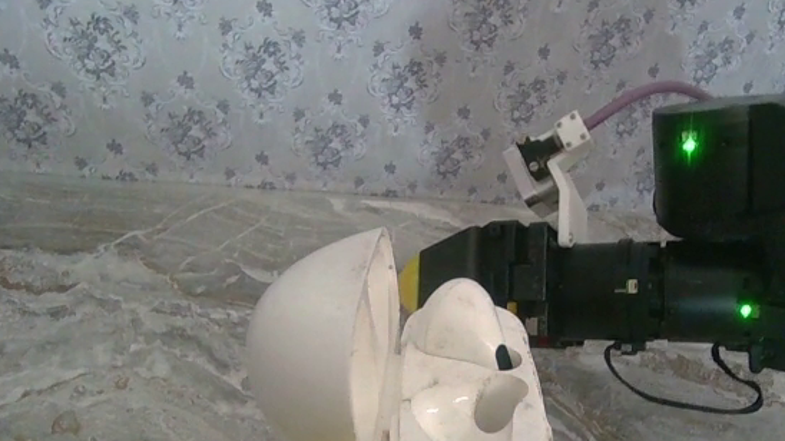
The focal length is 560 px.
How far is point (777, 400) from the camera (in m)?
0.447
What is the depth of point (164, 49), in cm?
42.1
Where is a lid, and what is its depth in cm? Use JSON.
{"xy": [324, 325], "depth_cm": 6.7}
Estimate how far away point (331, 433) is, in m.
0.066
